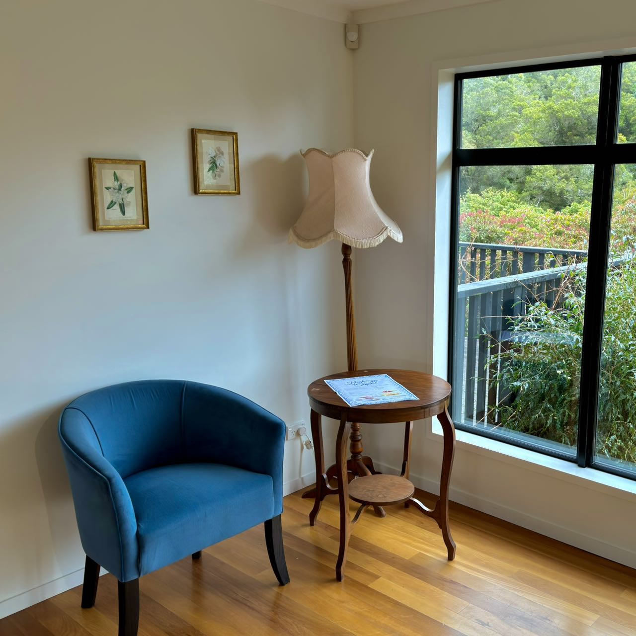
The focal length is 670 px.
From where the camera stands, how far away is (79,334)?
2553 millimetres

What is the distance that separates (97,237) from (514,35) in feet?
6.20

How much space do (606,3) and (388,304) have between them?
1.63m

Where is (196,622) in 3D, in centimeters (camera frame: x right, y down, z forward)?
(-44, 110, 241)

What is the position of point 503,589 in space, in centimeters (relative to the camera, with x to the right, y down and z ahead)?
(72, 105, 258)

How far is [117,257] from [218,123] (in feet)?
2.46

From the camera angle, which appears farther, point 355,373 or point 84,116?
point 355,373

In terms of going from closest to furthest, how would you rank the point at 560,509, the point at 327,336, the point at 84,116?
the point at 84,116 < the point at 560,509 < the point at 327,336

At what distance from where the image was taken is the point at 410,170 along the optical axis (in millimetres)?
3229

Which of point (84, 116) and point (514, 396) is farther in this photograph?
point (514, 396)

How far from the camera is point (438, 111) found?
121 inches

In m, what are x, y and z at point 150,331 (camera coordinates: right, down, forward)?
(-0.70, 0.05, 2.78)

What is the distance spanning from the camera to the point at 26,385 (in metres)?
2.43

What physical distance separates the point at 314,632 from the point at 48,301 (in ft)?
5.02

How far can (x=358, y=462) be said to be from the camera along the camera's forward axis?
330cm

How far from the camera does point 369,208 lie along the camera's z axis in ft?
9.77

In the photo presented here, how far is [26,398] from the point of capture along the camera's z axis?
2.44m

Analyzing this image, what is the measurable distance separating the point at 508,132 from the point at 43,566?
264 centimetres

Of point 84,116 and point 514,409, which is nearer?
point 84,116

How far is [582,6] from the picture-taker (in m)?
2.57

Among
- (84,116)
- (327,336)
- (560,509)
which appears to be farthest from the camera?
(327,336)

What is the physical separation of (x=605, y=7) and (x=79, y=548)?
2.92 m

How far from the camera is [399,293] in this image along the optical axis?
11.1 feet
